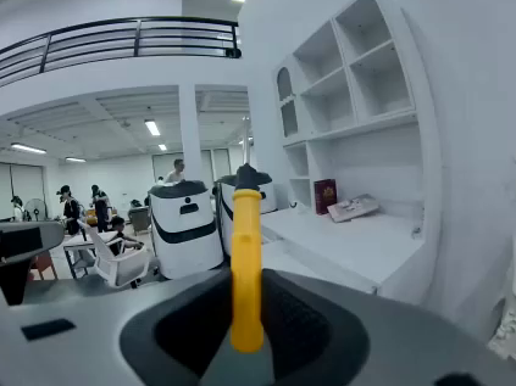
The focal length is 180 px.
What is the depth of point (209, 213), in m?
1.669
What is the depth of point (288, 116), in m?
1.294
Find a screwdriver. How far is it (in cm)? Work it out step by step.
Pixel: (245, 245)
Edges: (231, 258), (262, 259)
Apparent size = sqrt((262 - 231)^2 + (259 - 258)^2) = 31 px
True size: about 1.8 cm
Depth = focal length * true size / apparent size = 180 * 1.8 / 31 = 10.5 cm
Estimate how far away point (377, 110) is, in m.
0.826
